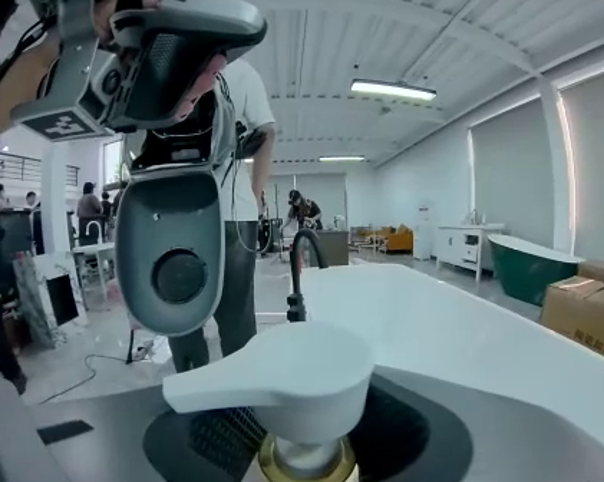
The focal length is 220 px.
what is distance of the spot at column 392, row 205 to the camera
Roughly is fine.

That's 558 cm.

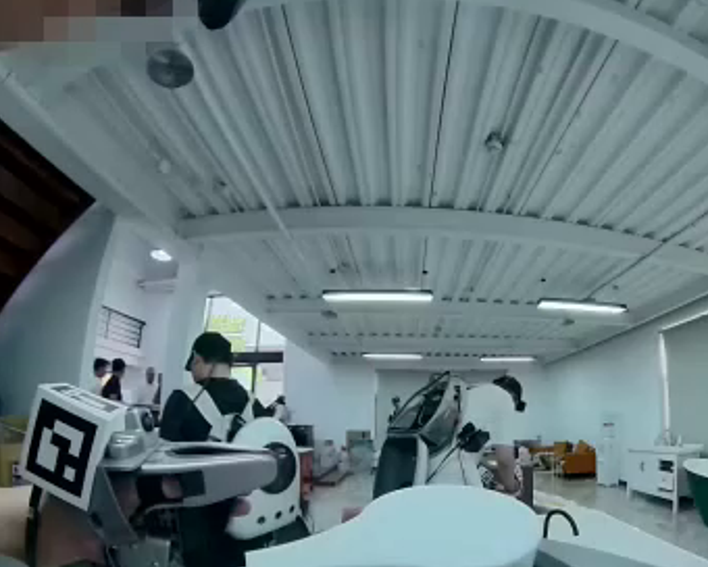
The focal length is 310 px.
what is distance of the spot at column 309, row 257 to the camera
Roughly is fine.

That's 343 cm.

